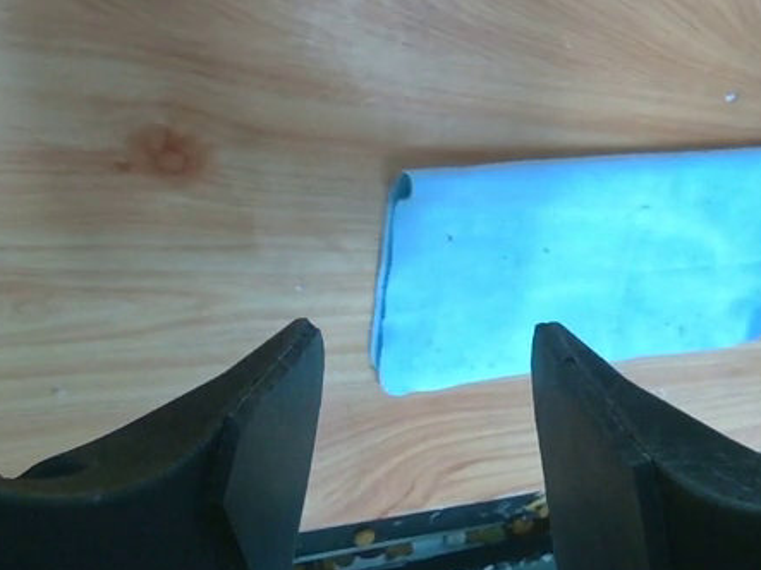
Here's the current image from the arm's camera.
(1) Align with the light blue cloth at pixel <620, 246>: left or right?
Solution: Right
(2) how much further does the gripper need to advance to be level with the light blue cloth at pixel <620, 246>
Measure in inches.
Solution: About 2.0 inches
